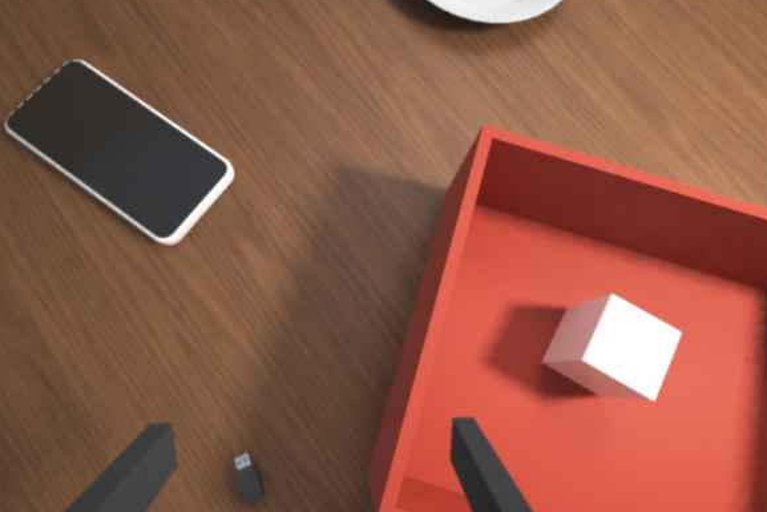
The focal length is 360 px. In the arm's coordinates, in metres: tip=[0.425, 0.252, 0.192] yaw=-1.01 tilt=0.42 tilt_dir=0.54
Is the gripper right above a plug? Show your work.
Plug: pixel (249, 479)
Going straight down, the gripper lands at: (331, 403)
Gap right in the image ≈ -0.047 m
Gap up in the image ≈ -0.040 m
Image right, in the arm's axes = (cos(yaw), sin(yaw)) = (cos(-1.01), sin(-1.01)) = (0.532, -0.847)
Image up, in the arm's axes = (-sin(yaw), cos(yaw)) = (0.847, 0.532)
Move = gap right * image right + gap up * image up = -0.047 * (0.532, -0.847) + (-0.040) * (0.847, 0.532) = (-0.059, 0.019) m
New position = tip + move = (0.425, 0.252) + (-0.059, 0.019) = (0.366, 0.271) m
Length of the move = sqrt((-0.059)^2 + 0.019^2) = 0.062 m
Lined up (within 0.02 m)? 0.062 >= 0.02, so no
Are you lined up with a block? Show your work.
Block: pixel (613, 349)
Going straight down, the gripper lands at: (331, 403)
Gap right in the image ≈ 0.149 m
Gap up in the image ≈ 0.028 m
Image right, in the arm's axes = (cos(yaw), sin(yaw)) = (cos(-1.01), sin(-1.01)) = (0.532, -0.847)
Image up, in the arm's axes = (-sin(yaw), cos(yaw)) = (0.847, 0.532)
Move = gap right * image right + gap up * image up = 0.149 * (0.532, -0.847) + 0.028 * (0.847, 0.532) = (0.103, -0.111) m
New position = tip + move = (0.425, 0.252) + (0.103, -0.111) = (0.528, 0.141) m
Length of the move = sqrt(0.103^2 + (-0.111)^2) = 0.151 m
Lined up (within 0.02 m)? 0.151 >= 0.02, so no
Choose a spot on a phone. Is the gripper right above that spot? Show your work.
Phone: pixel (121, 150)
Going straight down, the gripper lands at: (331, 403)
Gap right in the image ≈ -0.140 m
Gap up in the image ≈ 0.165 m
Image right, in the arm's axes = (cos(yaw), sin(yaw)) = (cos(-1.01), sin(-1.01)) = (0.532, -0.847)
Image up, in the arm's axes = (-sin(yaw), cos(yaw)) = (0.847, 0.532)
Move = gap right * image right + gap up * image up = -0.140 * (0.532, -0.847) + 0.165 * (0.847, 0.532) = (0.065, 0.206) m
New position = tip + move = (0.425, 0.252) + (0.065, 0.206) = (0.490, 0.458) m
Length of the move = sqrt(0.065^2 + 0.206^2) = 0.216 m
Lined up (within 0.02 m)? 0.216 >= 0.02, so no
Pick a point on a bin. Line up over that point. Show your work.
Bin: pixel (576, 440)
Going straight down, the gripper lands at: (331, 403)
Gap right in the image ≈ 0.149 m
Gap up in the image ≈ -0.025 m
Image right, in the arm's axes = (cos(yaw), sin(yaw)) = (cos(-1.01), sin(-1.01)) = (0.532, -0.847)
Image up, in the arm's axes = (-sin(yaw), cos(yaw)) = (0.847, 0.532)
Move = gap right * image right + gap up * image up = 0.149 * (0.532, -0.847) + (-0.025) * (0.847, 0.532) = (0.058, -0.140) m
New position = tip + move = (0.425, 0.252) + (0.058, -0.140) = (0.483, 0.112) m
Length of the move = sqrt(0.058^2 + (-0.140)^2) = 0.152 m
Already lined up (within 0.02 m)? 0.152 >= 0.02, so no
